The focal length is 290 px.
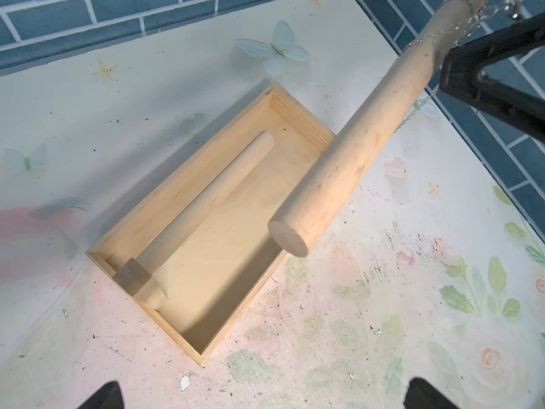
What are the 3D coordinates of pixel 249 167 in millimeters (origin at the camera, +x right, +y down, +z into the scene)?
(-18, -25, 218)

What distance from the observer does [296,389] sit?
30.3cm

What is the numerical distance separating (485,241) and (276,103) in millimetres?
362

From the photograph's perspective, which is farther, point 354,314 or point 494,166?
point 494,166

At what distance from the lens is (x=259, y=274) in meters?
0.335

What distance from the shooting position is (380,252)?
15.21 inches

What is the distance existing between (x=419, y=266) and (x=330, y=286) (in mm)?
135

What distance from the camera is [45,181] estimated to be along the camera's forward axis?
314 millimetres

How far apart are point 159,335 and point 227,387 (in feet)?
0.284

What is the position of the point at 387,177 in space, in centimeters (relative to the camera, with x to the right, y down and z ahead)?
(16.9, -3.6, 43.3)

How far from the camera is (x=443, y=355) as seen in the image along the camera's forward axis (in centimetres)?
35.8

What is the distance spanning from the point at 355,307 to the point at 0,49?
518 mm

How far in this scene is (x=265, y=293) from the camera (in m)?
0.330

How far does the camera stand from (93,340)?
274 millimetres

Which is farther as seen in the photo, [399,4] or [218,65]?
[399,4]

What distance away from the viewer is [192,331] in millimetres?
297

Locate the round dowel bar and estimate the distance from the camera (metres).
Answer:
(366, 132), 0.116 metres

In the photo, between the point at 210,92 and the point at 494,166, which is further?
the point at 494,166
